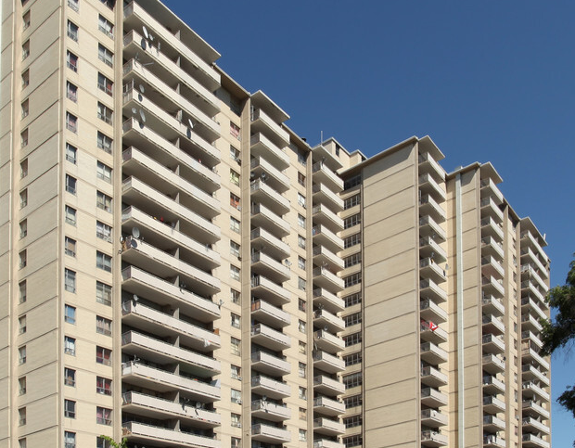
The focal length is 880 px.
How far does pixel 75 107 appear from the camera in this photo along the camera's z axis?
63.7 m

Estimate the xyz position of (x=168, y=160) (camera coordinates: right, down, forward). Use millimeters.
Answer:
(-9808, -5167, 72176)

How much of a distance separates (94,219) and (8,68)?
569 inches

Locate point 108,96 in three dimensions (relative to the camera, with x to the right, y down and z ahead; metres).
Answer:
(-13.76, -9.72, 67.31)

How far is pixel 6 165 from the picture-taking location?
64938 millimetres

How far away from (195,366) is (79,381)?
12.7 meters

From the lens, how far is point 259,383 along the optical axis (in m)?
76.4

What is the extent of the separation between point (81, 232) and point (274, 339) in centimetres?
2440

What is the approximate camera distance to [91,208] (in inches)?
2480

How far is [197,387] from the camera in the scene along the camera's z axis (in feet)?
223

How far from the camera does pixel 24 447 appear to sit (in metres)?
58.3

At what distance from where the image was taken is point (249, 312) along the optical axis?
78.9 m

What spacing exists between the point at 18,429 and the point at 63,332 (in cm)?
784

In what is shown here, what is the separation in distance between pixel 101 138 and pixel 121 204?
202 inches

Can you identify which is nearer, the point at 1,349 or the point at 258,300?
the point at 1,349

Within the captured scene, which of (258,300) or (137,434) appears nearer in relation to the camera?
(137,434)

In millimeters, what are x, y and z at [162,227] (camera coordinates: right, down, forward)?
(-9682, 289, 67872)

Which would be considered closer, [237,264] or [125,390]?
[125,390]

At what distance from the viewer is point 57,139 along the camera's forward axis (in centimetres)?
6147

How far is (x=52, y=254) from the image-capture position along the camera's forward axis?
196ft

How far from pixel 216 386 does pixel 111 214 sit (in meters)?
17.0
